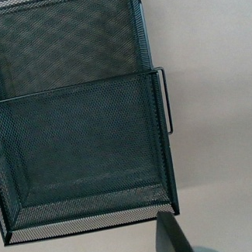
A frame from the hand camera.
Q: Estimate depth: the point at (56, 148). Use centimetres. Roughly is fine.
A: 53 centimetres.
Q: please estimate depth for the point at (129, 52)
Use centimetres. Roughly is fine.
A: 51 centimetres.
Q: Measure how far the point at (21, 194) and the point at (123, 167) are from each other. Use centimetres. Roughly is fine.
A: 19 centimetres.
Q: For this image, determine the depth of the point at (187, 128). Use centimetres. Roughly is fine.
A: 55 centimetres.
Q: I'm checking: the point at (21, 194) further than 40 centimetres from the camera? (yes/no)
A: Yes.
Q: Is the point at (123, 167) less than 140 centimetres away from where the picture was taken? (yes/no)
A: Yes.
